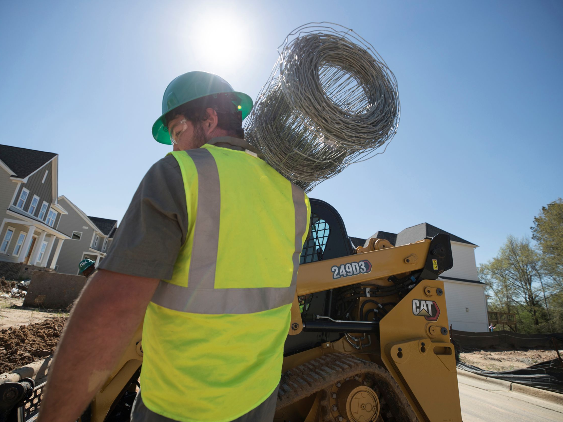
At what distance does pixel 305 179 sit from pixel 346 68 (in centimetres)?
89

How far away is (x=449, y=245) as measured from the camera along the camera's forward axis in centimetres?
369

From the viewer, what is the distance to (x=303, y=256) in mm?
3385

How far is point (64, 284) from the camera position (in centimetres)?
1150

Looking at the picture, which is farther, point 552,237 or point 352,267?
point 552,237

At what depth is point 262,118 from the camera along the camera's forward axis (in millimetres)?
2376

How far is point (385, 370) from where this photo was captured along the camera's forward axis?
2.80 m

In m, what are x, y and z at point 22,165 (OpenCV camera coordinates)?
(-17.80, -3.16, 21.73)

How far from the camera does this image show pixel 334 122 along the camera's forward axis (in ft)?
6.58

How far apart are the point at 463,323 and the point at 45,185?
1402 inches

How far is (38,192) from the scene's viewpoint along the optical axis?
2343 centimetres

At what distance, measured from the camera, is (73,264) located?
109ft

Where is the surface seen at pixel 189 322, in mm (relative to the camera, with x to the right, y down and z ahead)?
(-289, 351, 1004)

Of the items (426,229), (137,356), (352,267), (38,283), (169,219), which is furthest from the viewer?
(426,229)

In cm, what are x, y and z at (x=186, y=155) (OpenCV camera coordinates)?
(-33, -20, 113)

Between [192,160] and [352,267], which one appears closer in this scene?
[192,160]

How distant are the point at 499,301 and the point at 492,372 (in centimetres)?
3445

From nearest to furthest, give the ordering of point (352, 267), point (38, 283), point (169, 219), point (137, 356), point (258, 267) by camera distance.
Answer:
point (169, 219)
point (258, 267)
point (137, 356)
point (352, 267)
point (38, 283)

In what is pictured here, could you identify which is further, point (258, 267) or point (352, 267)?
point (352, 267)

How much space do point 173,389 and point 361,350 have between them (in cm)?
272

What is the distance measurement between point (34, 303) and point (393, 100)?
13297mm

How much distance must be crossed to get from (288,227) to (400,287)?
2532 millimetres

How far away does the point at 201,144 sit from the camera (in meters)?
1.52
